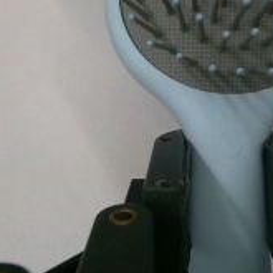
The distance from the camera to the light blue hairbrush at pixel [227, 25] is 0.098 metres.
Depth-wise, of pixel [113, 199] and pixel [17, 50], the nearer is pixel [113, 199].
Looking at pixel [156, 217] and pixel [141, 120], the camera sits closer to pixel [156, 217].
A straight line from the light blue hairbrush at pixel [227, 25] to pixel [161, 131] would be 0.085 metres long.
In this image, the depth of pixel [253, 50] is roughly 0.098 metres.
